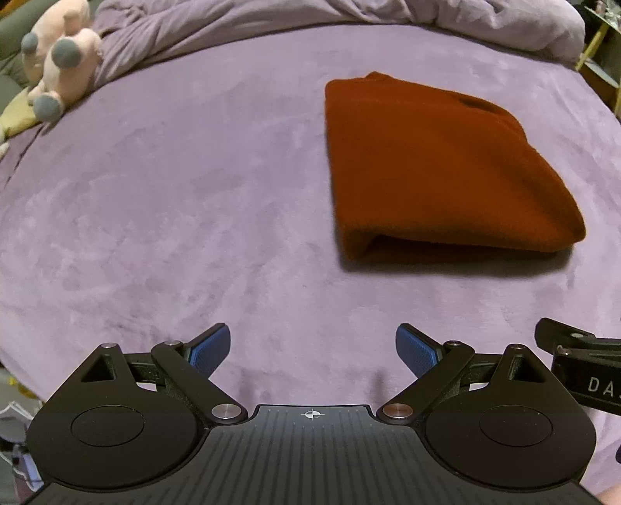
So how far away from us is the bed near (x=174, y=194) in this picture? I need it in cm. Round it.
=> 32
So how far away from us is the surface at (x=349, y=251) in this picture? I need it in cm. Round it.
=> 24
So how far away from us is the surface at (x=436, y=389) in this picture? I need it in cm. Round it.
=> 7
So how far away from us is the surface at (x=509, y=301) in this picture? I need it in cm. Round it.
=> 22
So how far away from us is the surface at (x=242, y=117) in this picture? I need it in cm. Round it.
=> 36
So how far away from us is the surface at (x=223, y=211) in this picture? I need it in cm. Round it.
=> 30
